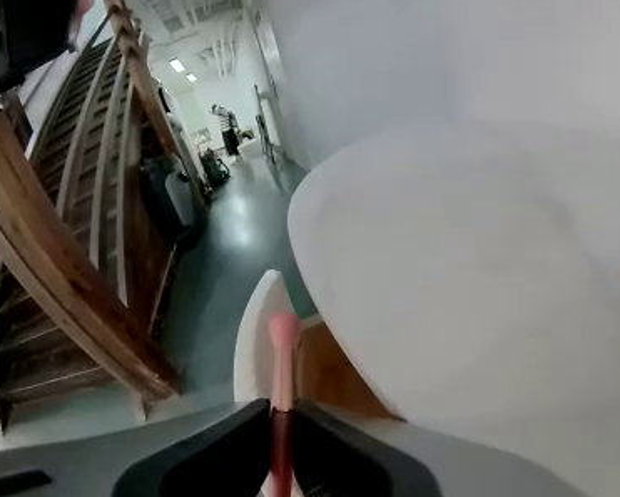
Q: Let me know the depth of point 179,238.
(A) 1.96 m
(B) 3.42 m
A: A
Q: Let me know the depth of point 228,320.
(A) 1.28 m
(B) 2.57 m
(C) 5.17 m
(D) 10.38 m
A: A
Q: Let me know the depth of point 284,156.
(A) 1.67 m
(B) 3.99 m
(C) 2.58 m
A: B
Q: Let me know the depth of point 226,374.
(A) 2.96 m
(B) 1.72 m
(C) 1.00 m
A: C
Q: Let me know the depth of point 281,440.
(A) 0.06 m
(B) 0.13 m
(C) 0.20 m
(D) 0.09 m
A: D
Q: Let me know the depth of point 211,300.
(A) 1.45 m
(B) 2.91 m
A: A
